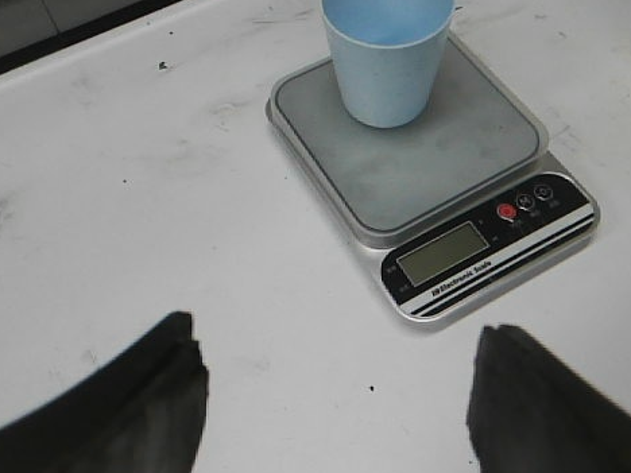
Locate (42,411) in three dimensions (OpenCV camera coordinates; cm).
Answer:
(-3.3, 2.1, 8.4)

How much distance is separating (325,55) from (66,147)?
0.663 feet

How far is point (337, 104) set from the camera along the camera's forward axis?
0.43 metres

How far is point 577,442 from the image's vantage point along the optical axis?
83 millimetres

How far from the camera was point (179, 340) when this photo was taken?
0.355 feet

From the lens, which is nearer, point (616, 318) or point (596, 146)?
point (616, 318)

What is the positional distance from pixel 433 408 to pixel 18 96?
379 mm

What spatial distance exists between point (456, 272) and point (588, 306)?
8.3 cm

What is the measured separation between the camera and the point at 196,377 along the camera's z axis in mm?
115

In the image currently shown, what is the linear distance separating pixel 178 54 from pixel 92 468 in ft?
1.58

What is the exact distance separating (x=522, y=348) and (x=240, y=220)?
13.69 inches

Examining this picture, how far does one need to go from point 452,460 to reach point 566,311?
0.11 meters

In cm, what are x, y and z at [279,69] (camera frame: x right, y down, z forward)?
(-2.7, -12.8, 50.6)

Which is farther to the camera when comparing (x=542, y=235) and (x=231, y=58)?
(x=231, y=58)

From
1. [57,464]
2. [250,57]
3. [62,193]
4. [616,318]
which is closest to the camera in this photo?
[57,464]

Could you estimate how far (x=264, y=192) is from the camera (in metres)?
0.45

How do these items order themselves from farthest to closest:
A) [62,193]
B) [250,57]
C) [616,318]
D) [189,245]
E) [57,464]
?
[250,57] > [62,193] > [189,245] > [616,318] > [57,464]

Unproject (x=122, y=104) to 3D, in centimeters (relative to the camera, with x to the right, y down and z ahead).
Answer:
(-14.4, -9.8, 49.9)

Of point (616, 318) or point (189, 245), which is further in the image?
point (189, 245)

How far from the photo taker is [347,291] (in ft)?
1.34

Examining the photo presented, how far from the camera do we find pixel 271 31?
527mm

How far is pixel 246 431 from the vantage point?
37.1cm

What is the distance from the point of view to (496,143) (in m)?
0.41
